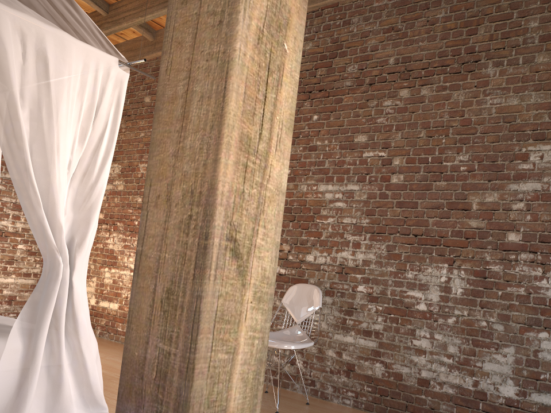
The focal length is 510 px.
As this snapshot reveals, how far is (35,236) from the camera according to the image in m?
2.75

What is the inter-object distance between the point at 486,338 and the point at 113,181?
4407 mm

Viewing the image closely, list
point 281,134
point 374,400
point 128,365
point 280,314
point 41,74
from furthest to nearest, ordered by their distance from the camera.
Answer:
point 280,314, point 374,400, point 41,74, point 281,134, point 128,365

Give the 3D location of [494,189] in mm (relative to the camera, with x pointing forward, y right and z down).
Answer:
(3387, 1482, -114)

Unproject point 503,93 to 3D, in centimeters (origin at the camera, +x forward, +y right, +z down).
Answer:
(347, 156, -77)

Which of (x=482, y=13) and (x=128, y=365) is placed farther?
(x=482, y=13)

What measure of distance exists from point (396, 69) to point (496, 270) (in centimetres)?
174

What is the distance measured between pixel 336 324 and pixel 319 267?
486 millimetres

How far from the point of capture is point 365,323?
3784mm

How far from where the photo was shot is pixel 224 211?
4.21 ft

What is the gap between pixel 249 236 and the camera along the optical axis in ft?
4.46

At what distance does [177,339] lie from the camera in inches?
49.8

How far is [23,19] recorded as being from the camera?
2.60m

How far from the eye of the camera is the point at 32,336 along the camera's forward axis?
2.67m

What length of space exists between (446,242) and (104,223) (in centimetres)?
400

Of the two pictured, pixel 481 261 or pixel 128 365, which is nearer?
pixel 128 365

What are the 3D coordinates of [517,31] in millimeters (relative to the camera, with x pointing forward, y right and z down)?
(3488, 1651, -1194)

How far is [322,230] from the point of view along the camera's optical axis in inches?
164

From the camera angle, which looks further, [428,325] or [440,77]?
[440,77]

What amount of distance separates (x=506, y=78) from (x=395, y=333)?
1942 millimetres

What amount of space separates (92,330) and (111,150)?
1.03m

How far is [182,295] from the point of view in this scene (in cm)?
128

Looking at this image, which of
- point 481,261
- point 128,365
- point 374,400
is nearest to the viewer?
point 128,365
